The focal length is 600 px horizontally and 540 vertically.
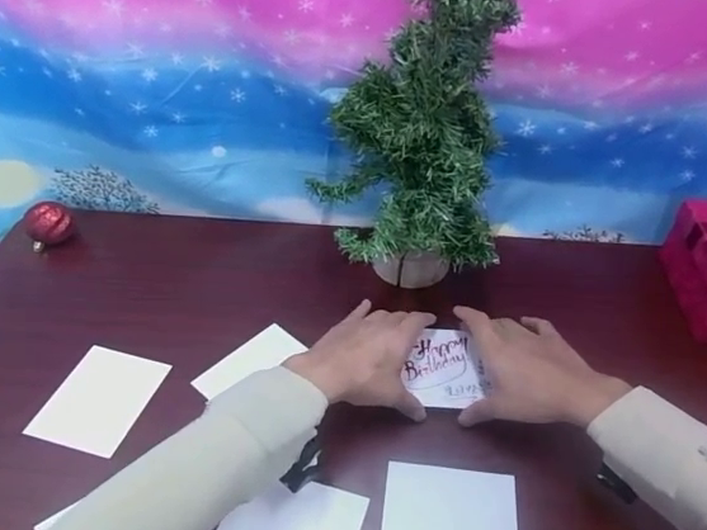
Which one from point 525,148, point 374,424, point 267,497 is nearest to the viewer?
point 267,497

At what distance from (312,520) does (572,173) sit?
0.502m

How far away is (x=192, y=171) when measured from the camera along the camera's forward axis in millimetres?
704

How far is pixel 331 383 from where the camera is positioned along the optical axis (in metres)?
0.469

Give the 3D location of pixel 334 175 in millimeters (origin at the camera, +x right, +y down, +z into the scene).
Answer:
(-22, -119, 708)

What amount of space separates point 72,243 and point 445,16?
536 millimetres

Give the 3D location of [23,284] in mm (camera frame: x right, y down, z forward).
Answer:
(-380, 24, 695)

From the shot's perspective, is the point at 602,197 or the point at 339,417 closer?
the point at 339,417

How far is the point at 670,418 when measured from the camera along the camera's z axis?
424mm

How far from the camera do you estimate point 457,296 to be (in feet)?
2.271

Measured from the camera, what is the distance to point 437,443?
552 millimetres

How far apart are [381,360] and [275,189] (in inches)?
12.91

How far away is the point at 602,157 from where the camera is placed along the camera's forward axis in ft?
2.228

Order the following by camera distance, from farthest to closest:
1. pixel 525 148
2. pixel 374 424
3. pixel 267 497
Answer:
pixel 525 148 > pixel 374 424 > pixel 267 497

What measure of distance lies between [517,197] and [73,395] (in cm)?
54.5

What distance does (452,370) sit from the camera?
58.2 cm

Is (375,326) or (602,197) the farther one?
(602,197)

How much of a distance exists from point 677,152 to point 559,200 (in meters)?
0.140

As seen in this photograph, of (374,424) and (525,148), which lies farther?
(525,148)

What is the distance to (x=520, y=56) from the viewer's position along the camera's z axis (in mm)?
573

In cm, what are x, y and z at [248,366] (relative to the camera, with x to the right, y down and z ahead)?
(-10.5, 11.3, 60.5)

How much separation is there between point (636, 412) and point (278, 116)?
486 mm

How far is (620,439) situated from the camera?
1.420ft
